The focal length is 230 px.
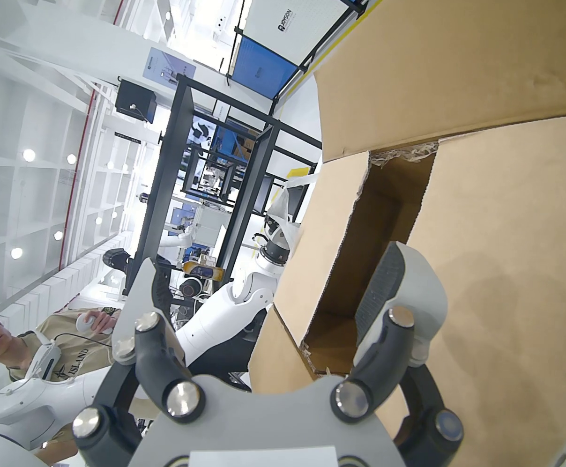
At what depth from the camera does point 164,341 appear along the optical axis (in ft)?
0.235

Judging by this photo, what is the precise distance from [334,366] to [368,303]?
0.188m

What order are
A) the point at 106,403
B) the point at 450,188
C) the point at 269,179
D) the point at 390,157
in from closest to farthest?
the point at 106,403, the point at 450,188, the point at 390,157, the point at 269,179

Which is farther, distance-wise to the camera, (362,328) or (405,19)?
(405,19)

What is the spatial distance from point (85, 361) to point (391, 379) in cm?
113.8

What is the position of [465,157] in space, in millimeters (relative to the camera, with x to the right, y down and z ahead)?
(122, -50, 148)

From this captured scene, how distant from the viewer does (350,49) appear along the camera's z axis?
23.3cm

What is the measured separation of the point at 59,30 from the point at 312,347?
15.767 ft

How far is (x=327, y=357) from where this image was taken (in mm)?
249

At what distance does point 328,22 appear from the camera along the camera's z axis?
241.8 cm

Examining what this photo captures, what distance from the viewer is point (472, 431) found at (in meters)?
0.104

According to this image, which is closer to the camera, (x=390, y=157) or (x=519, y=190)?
(x=519, y=190)

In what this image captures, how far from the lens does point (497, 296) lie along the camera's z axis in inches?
4.49

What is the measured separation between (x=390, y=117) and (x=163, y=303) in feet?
0.742

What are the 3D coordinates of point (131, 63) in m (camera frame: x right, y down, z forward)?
(-2.113, -2.349, 2.972)

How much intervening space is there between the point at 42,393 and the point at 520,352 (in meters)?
0.747

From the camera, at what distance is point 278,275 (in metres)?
0.501

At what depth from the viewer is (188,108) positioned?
0.843m

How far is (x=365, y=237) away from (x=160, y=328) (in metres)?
0.329

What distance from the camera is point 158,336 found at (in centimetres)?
7.2

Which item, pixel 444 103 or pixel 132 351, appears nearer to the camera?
pixel 132 351

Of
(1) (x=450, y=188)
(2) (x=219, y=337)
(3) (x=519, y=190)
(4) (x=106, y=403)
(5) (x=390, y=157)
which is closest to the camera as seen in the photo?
(4) (x=106, y=403)

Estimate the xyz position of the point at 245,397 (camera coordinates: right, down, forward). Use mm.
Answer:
(-10, 44, 59)
